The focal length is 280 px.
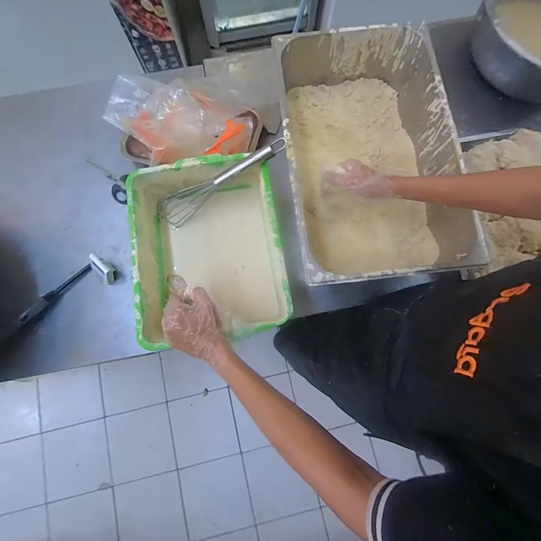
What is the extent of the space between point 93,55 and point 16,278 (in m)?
1.013

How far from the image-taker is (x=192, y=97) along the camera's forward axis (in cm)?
60.0

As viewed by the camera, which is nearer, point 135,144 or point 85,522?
point 135,144

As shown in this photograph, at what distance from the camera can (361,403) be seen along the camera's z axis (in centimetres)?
47.5

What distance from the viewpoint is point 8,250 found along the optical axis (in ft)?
2.052

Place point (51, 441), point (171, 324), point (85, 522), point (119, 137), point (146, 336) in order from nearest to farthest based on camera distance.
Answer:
point (171, 324)
point (146, 336)
point (119, 137)
point (85, 522)
point (51, 441)

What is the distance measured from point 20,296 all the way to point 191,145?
496mm

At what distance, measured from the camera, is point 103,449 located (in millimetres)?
1293

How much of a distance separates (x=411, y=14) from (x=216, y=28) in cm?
83.8

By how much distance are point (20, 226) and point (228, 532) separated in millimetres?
1344

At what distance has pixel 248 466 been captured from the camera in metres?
1.290

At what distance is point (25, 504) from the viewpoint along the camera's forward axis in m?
1.130

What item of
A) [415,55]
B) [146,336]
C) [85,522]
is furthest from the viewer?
[85,522]

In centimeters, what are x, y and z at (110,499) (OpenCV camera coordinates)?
(-67.9, 97.4, 118.4)

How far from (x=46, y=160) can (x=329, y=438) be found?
81.9 centimetres

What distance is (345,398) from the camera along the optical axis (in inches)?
20.51

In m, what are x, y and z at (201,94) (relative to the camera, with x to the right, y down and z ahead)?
(-0.151, -0.385, 0.609)

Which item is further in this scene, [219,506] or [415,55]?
[219,506]

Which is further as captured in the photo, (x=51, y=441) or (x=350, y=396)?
(x=51, y=441)

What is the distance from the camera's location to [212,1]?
1179mm

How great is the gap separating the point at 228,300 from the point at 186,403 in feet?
3.108

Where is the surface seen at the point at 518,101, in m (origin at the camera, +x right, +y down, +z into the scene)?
(0.596, -0.405, 0.669)

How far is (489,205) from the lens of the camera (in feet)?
1.409
